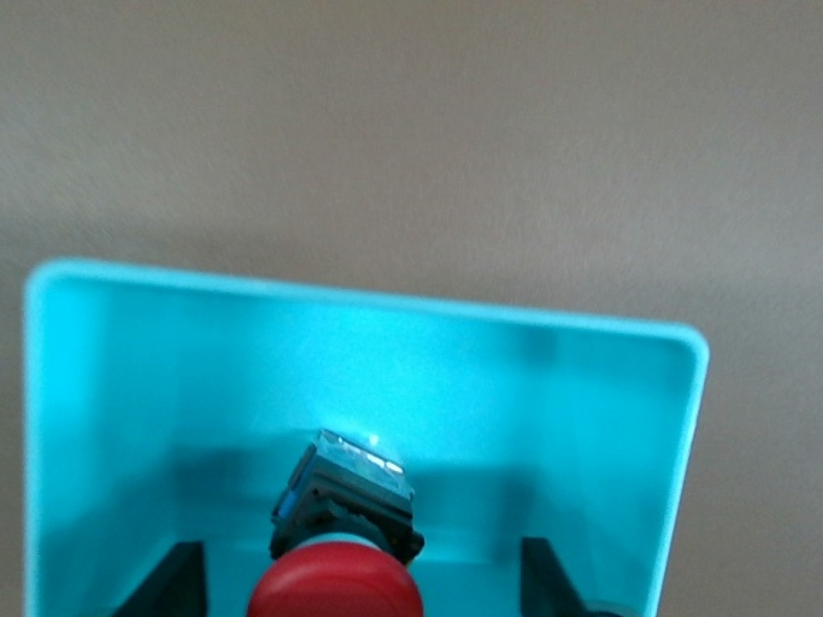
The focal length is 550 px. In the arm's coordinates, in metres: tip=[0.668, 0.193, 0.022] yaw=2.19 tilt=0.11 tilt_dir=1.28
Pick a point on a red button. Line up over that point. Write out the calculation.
Red button: pixel (335, 614)
Going straight down, the gripper lands at: (365, 554)
Error right in the image ≈ -0.006 m
Error up in the image ≈ 0.014 m, after correcting for the viewing angle (in raw pixels, the point is below the landing spot)
Image right, in the arm's axes = (cos(yaw), sin(yaw)) = (cos(2.19), sin(2.19)) = (-0.580, 0.814)
Image up, in the arm's axes = (-sin(yaw), cos(yaw)) = (-0.814, -0.580)
Move = error right × image right + error up × image up = -0.006 × (-0.580, 0.814) + 0.014 × (-0.814, -0.580) = (-0.008, -0.013) m
New position = tip + move = (0.668, 0.193) + (-0.008, -0.013) = (0.660, 0.180) m
Distance to move = √((-0.008)² + (-0.013)²) = 0.015 m
Lined up already (within 0.02 m)? 0.015 < 0.02, so yes
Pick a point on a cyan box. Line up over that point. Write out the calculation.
Cyan box: pixel (112, 385)
Going straight down, the gripper lands at: (365, 554)
Error right in the image ≈ -0.064 m
Error up in the image ≈ 0.057 m
Image right, in the arm's axes = (cos(yaw), sin(yaw)) = (cos(2.19), sin(2.19)) = (-0.580, 0.814)
Image up, in the arm's axes = (-sin(yaw), cos(yaw)) = (-0.814, -0.580)
Move = error right × image right + error up × image up = -0.064 × (-0.580, 0.814) + 0.057 × (-0.814, -0.580) = (-0.009, -0.085) m
New position = tip + move = (0.668, 0.193) + (-0.009, -0.085) = (0.659, 0.108) m
Distance to move = √((-0.009)² + (-0.085)²) = 0.085 m
Lined up already (within 0.02 m)? 0.085 ≥ 0.02, so no
